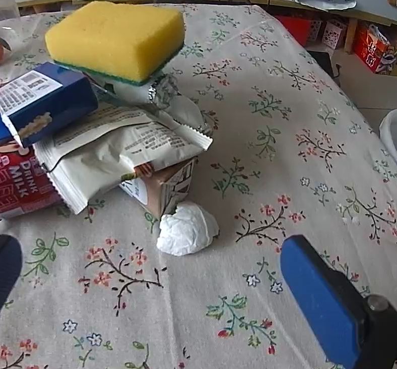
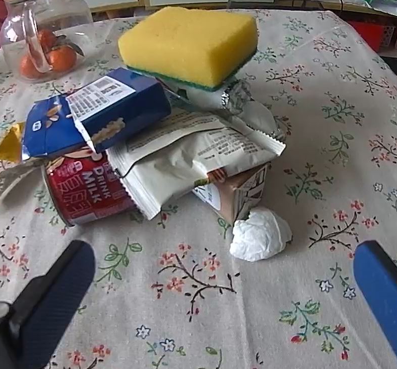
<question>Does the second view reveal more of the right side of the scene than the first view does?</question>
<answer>No.</answer>
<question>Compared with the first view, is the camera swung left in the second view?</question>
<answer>Yes.</answer>
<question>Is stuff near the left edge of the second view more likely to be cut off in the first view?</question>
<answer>Yes.</answer>
